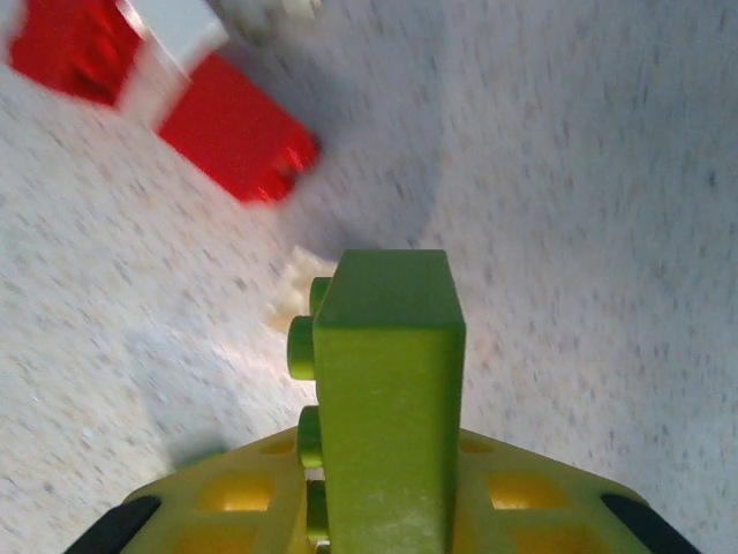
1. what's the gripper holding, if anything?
it's holding a green toy brick with round studs on its side.
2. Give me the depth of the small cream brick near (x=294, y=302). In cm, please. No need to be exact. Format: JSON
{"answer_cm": 16}
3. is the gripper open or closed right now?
it's closed around something, with the jaws held apart by it.
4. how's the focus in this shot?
sharper up close, blurry in the background
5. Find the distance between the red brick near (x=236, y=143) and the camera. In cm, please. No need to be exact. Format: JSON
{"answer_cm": 14}
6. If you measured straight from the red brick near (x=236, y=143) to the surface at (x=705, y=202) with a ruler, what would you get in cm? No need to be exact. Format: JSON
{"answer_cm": 17}
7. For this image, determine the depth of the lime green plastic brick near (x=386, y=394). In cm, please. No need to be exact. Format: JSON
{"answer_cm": 6}
